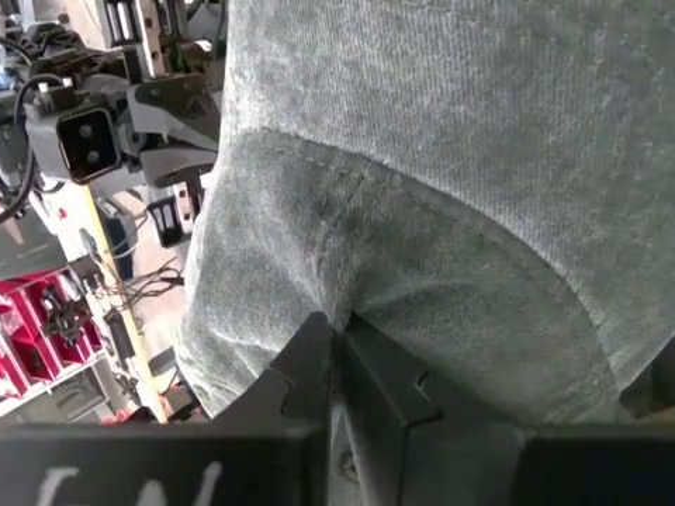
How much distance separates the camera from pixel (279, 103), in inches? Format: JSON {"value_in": 4.3}
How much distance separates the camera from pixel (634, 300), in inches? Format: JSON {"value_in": 4.8}
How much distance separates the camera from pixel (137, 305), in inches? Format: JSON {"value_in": 82.0}
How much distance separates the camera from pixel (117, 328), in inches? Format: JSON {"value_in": 79.8}
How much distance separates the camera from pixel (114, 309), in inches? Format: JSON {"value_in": 78.0}
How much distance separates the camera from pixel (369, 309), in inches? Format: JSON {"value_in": 4.3}
